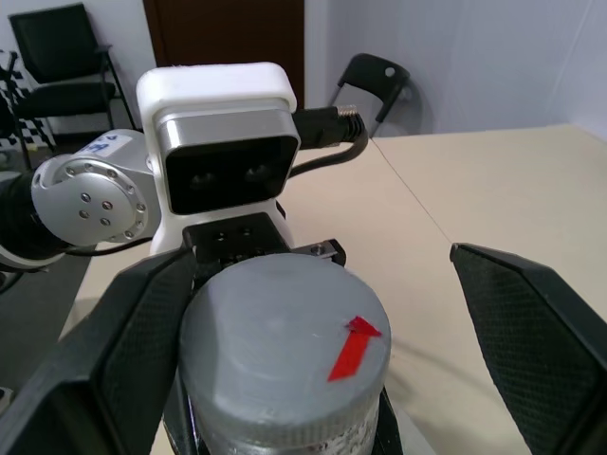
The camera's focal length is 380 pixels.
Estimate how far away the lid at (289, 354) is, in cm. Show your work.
Physical size ≈ 4.4 cm
Edge pixels: (179, 354), (390, 354)
Apparent size = 390 − 179 = 211 px
Depth = focal length × physical size / apparent size = 380 × 4.4 / 211 = 7.9 cm
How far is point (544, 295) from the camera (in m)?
0.07
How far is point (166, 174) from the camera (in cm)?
11.1
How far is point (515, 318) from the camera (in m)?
0.07
